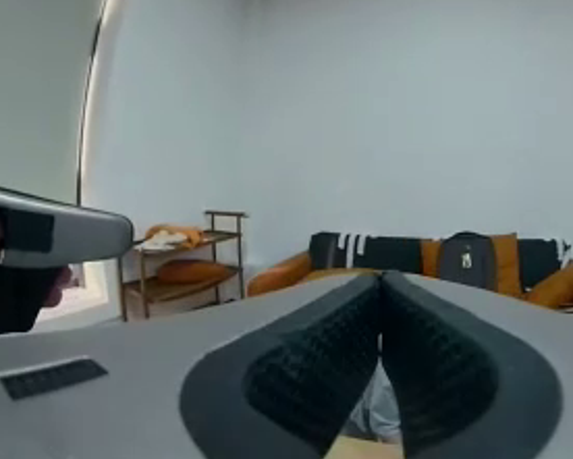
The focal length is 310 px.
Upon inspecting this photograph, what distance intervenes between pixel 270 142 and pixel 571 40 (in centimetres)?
266.4

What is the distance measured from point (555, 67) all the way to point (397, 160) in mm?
1430

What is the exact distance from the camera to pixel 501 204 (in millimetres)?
1955

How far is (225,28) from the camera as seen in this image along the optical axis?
98.67 inches

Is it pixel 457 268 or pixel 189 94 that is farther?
pixel 189 94

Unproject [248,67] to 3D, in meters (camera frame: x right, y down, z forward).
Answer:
(-0.432, -1.491, 2.805)

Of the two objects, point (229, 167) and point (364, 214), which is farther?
point (229, 167)

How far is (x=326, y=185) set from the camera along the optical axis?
2610 mm

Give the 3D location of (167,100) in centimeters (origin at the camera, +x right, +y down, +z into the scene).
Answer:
(-92.5, -88.5, 225.3)

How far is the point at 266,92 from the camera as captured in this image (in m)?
2.743

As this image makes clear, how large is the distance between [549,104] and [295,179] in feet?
6.977

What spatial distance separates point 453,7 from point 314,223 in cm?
213.7

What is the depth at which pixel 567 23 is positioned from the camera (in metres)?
1.360

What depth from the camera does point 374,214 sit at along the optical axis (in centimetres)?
245.3

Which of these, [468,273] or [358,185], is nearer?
[468,273]

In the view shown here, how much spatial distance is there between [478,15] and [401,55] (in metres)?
0.711

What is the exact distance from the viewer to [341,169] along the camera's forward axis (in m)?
2.522

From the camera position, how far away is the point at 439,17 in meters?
1.860

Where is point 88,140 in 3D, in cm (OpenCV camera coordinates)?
(-134.5, -49.3, 202.5)

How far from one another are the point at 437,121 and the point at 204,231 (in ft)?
6.529

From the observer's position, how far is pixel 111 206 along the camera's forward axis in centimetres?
209.3
